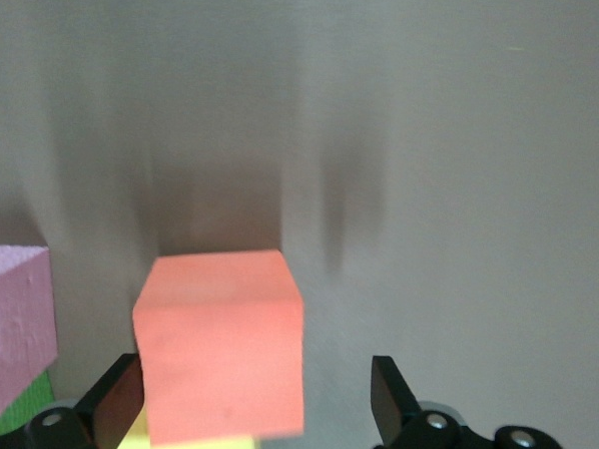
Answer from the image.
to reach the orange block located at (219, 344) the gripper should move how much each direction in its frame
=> 1.2cm to the left, 2.3cm up and 2.3cm back.
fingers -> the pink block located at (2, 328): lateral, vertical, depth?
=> 11.0cm to the left, 2.0cm up and 0.3cm forward.
